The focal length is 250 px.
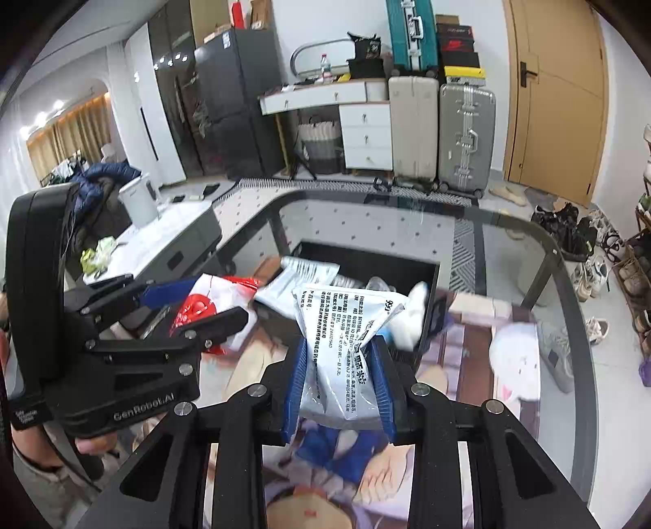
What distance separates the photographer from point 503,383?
217 mm

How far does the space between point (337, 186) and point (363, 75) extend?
0.82m

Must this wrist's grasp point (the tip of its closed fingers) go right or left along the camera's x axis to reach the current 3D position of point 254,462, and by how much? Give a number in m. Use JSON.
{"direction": "left", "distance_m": 0.022}

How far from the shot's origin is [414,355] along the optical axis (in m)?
0.19

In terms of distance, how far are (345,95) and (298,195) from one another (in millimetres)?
1163

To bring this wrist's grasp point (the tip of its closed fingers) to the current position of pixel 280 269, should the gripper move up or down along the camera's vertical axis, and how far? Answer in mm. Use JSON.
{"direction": "up", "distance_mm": 50}

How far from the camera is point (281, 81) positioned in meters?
1.63

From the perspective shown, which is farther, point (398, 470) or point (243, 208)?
point (243, 208)

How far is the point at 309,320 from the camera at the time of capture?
0.440 ft

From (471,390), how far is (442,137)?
150.2 centimetres

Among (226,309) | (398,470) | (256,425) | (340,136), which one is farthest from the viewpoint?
(340,136)

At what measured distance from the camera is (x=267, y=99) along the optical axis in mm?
1438

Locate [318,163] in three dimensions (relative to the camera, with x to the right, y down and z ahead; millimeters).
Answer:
(-150, -922, 1806)

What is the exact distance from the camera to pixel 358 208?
0.58 metres

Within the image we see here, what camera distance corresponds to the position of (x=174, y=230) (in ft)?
2.58

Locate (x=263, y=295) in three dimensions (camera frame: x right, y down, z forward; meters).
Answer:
(-0.075, 0.014, 0.246)

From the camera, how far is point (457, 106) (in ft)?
3.41

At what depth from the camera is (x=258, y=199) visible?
1.69 metres

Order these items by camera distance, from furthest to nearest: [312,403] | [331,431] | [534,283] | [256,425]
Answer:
[534,283], [331,431], [312,403], [256,425]

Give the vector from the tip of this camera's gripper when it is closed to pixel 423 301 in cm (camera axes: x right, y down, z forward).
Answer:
(8.5, -1.7, 10.9)

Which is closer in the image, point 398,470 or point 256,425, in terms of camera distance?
point 256,425

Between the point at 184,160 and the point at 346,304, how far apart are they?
3.07 metres

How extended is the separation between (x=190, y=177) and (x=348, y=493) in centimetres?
317.5

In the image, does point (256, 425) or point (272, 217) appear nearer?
point (256, 425)

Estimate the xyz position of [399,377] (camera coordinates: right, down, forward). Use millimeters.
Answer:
(23, 35, 85)

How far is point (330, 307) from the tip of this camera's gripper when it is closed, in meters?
0.02
